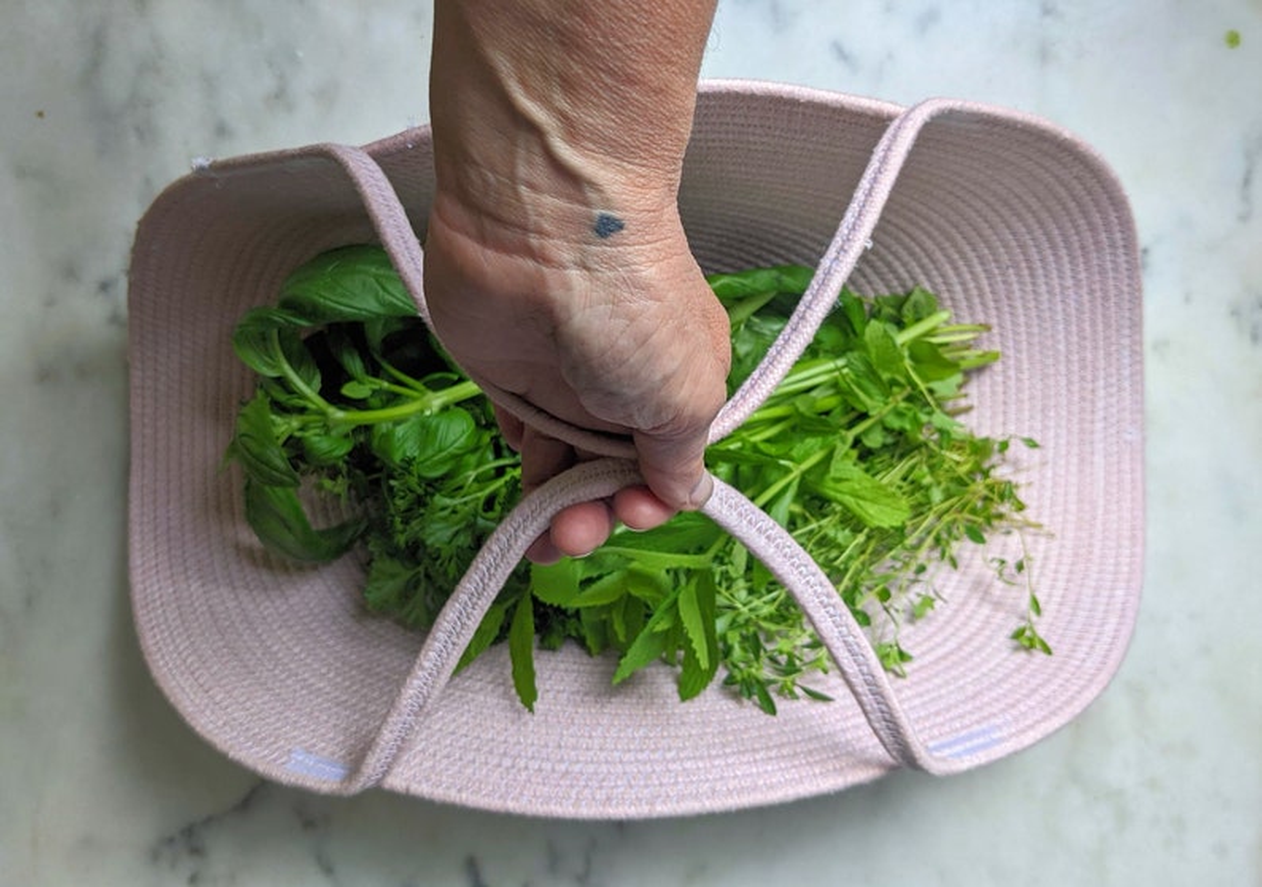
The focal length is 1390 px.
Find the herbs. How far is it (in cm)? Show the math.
Location: (655, 584)
Endpoints: (236, 444), (1024, 520)
Span in pixels = √((1024 - 236)² + (520 - 444)²) = 792 px
True span ≈ 29.9 cm
Distance = focal length × true span / span in pixels = 1390 × 29.9 / 792 = 52.5 cm
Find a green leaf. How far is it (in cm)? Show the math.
Location: (347, 286)
Endpoints: (282, 288), (404, 286)
Span in pixels = √((404 - 282)² + (288 - 286)²) = 122 px
True span ≈ 4.3 cm
Distance = focal length × true span / span in pixels = 1390 × 4.3 / 122 = 49.0 cm
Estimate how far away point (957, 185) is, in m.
0.524
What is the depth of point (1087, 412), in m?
0.547
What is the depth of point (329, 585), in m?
0.563
